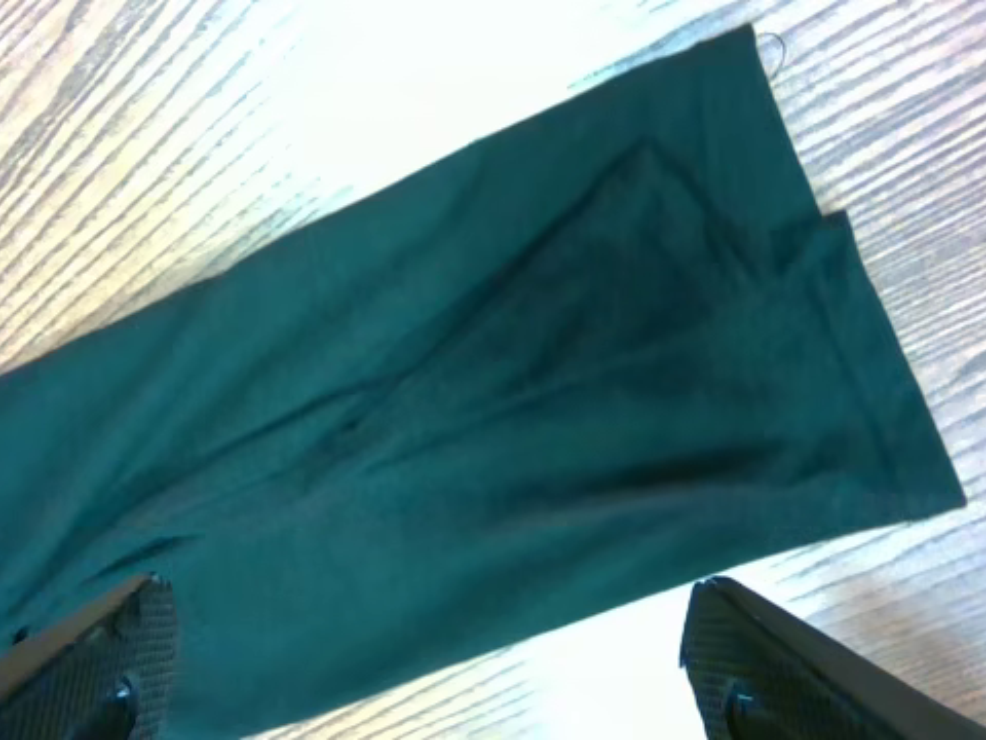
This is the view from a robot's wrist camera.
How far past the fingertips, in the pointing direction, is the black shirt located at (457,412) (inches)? 6.8 in
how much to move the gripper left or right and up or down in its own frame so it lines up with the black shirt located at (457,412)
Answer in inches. right: 0.4 in, down: 2.4 in
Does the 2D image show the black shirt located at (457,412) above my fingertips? yes
